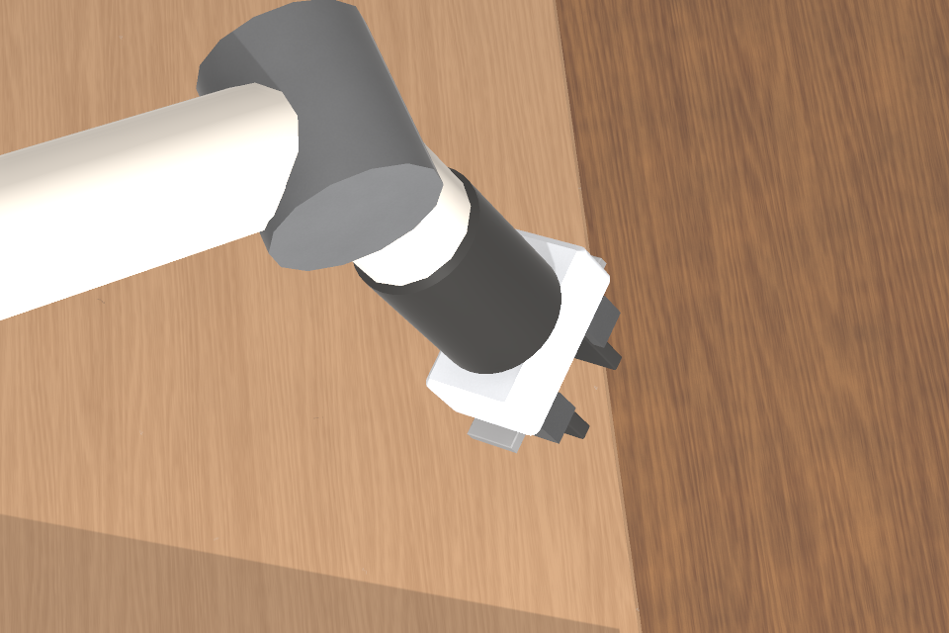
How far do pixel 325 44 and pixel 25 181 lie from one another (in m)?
0.127

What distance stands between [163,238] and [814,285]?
1326mm

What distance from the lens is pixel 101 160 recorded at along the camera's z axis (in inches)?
30.07

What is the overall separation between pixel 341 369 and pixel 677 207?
31.07 inches

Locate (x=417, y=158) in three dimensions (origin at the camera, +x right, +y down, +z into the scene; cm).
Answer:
(-2.0, -5.4, 81.3)

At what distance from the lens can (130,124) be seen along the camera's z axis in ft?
2.569

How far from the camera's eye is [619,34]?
214.4 centimetres

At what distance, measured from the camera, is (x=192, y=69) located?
4.643 ft

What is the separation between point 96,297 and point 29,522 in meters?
0.139

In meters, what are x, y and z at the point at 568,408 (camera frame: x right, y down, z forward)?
(0.039, 0.038, 0.982)

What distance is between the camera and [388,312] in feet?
4.432

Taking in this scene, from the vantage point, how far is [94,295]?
4.449ft

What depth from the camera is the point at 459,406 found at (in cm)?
96.9

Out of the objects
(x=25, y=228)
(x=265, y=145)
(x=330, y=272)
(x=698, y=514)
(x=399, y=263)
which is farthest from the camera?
(x=698, y=514)

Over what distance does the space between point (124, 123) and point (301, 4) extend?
8.3cm

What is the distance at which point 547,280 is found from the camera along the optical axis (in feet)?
3.064

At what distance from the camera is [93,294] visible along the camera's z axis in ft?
4.450

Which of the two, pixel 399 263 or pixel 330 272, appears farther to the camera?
pixel 330 272

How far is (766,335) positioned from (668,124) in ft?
0.718

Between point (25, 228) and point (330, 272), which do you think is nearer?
point (25, 228)

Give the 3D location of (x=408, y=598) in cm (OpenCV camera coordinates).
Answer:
(-3.6, 15.3, 128.3)

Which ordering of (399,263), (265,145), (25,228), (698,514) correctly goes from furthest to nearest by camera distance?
(698,514), (399,263), (265,145), (25,228)

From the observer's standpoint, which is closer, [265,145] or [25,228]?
[25,228]
